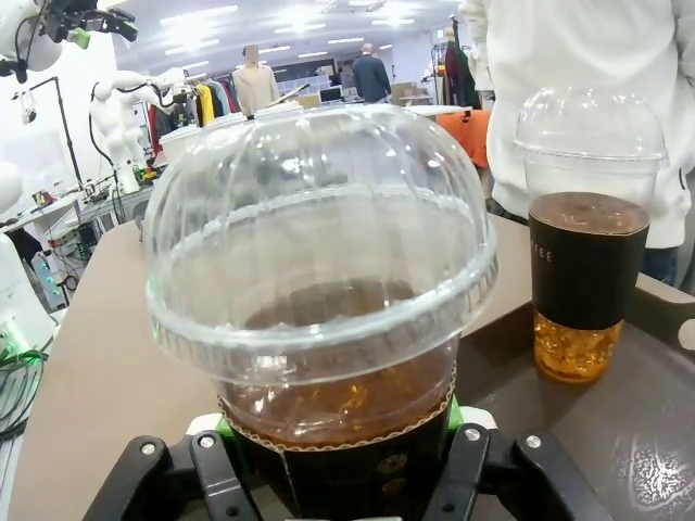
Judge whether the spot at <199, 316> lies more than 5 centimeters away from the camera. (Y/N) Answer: Y.
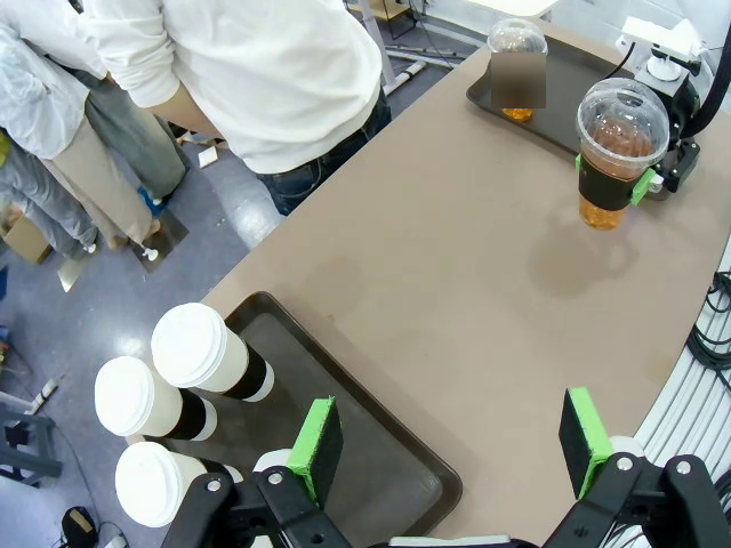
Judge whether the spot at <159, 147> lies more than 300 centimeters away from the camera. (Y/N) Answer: N.
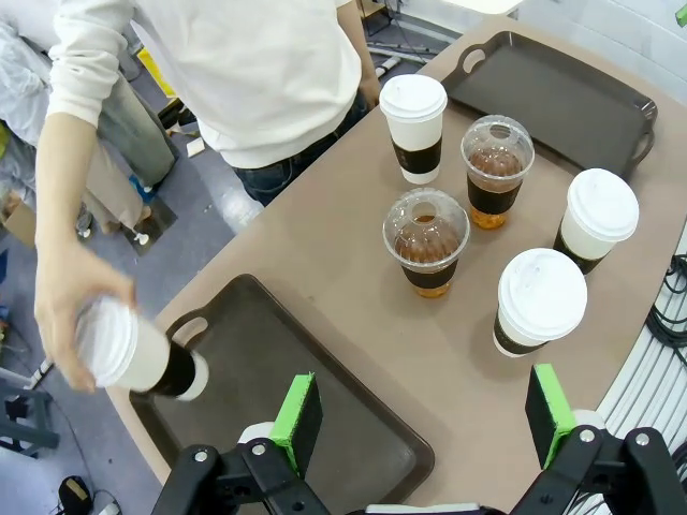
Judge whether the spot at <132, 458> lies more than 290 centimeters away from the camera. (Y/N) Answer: N.
